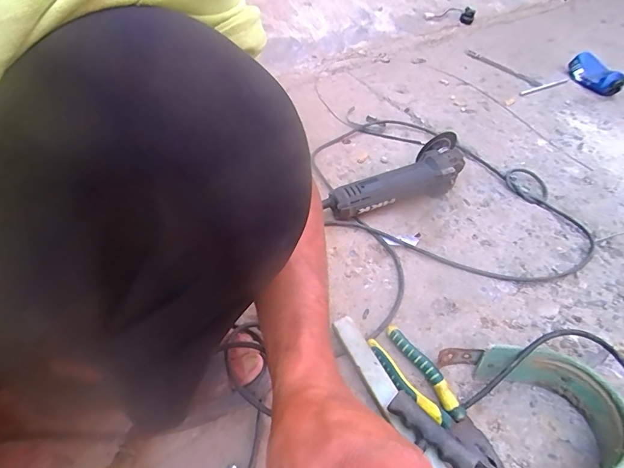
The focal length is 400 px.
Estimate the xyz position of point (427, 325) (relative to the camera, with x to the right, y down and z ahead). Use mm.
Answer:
(160, 127, 548)

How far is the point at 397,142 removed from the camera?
0.895m

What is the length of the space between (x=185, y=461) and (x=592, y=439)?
0.449m

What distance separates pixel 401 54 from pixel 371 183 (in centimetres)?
83.5

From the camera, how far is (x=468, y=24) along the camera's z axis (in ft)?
4.892

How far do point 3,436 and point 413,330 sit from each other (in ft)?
1.635

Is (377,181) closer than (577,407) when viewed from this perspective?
No

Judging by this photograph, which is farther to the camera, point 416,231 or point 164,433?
point 416,231

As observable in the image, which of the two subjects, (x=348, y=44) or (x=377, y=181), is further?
(x=348, y=44)

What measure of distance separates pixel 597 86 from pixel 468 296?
0.873 metres

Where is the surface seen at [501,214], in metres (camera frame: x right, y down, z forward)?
(0.345, -0.035, 0.718)

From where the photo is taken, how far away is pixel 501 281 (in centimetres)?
60.1

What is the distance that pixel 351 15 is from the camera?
54.21 inches

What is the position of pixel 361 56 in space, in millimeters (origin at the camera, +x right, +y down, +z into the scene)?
(157, -564, 1259)

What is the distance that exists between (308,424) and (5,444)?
1.364 feet

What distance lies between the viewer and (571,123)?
972 millimetres

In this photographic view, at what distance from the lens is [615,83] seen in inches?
40.98

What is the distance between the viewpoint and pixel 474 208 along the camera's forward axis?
0.735m

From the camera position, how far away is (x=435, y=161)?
2.372 ft

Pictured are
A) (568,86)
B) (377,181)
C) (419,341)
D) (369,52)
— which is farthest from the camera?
(369,52)

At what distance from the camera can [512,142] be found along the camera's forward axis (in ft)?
2.996

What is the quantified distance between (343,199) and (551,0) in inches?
70.93

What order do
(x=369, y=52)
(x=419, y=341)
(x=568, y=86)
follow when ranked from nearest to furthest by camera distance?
1. (x=419, y=341)
2. (x=568, y=86)
3. (x=369, y=52)
